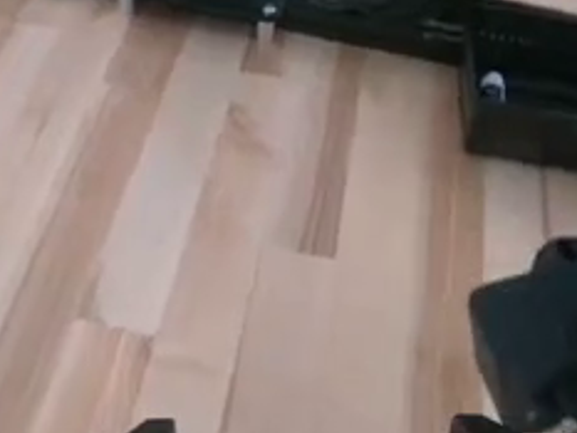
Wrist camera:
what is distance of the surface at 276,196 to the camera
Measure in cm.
About 50.8 centimeters.

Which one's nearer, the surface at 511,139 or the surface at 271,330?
The surface at 271,330.

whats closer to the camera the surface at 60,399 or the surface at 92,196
The surface at 60,399.

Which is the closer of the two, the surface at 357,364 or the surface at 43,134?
The surface at 357,364.

